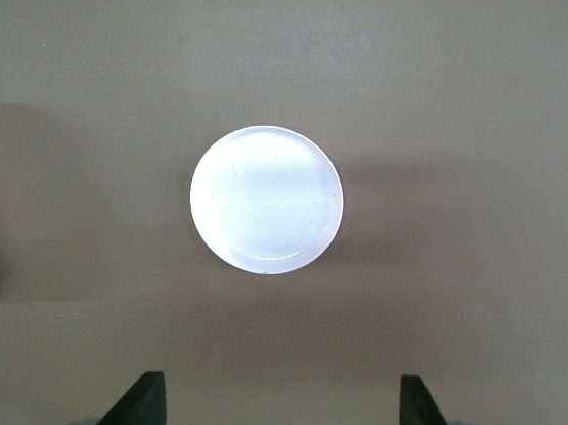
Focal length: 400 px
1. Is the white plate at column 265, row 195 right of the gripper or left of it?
Left
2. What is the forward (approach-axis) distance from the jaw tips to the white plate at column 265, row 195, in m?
Approx. 0.346 m
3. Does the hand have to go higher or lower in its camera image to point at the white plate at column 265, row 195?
Up
